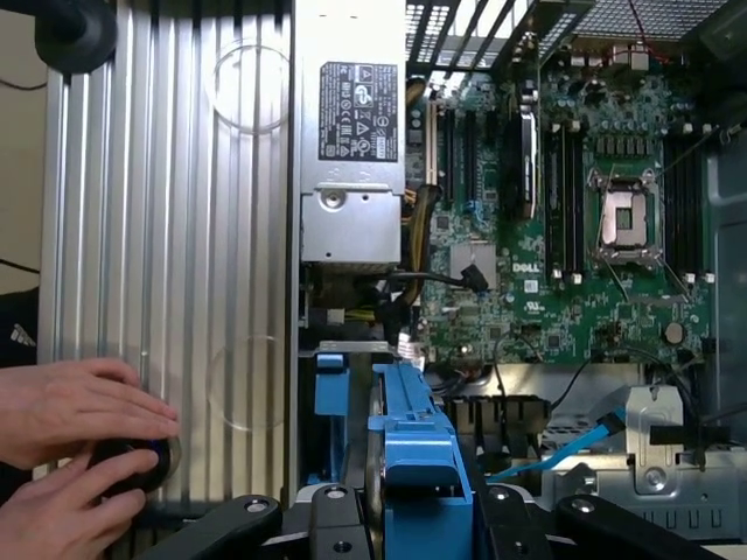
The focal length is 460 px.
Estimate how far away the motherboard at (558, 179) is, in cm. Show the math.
Actual span ≈ 29.9 cm
Edge pixels: (556, 61), (563, 363)
Apparent span = sqrt((563 - 556)^2 + (363 - 61)^2) = 302 px
Distance = focal length * actual span / apparent span = 460 * 29.9 / 302 = 45.5 cm
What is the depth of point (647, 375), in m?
0.470
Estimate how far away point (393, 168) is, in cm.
29.3
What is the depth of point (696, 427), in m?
0.365
